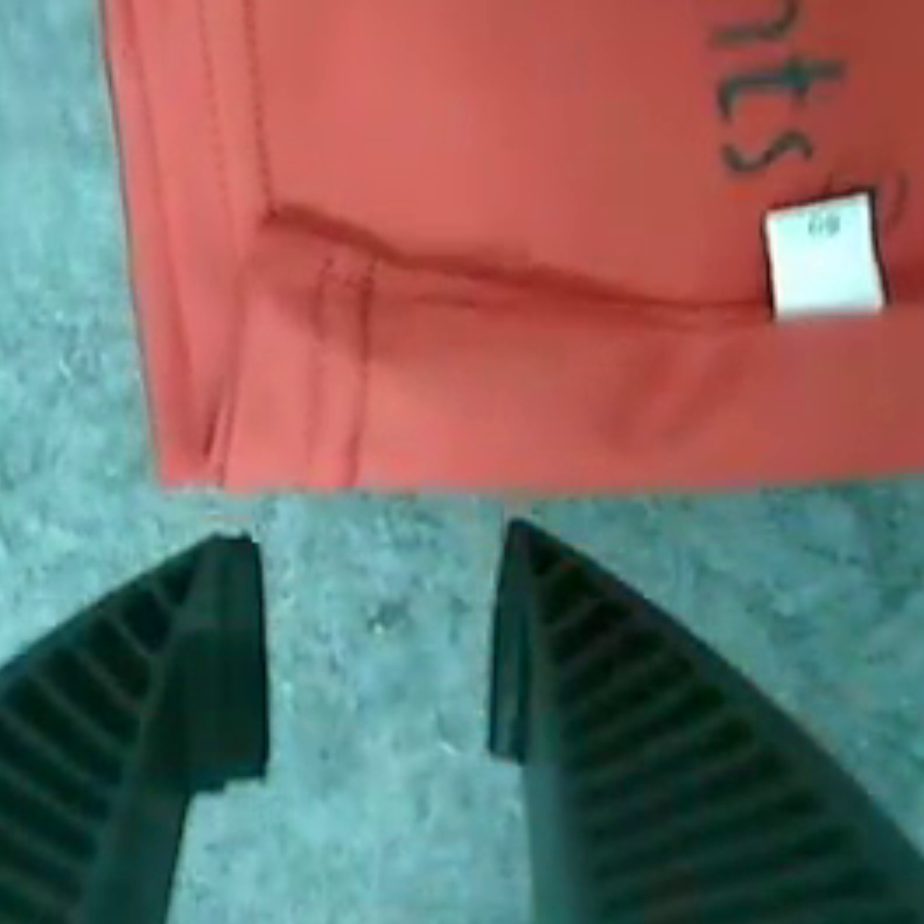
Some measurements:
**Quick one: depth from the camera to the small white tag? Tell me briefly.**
The depth is 22.5 cm.

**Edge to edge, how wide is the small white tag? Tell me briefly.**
1.5 cm or so.

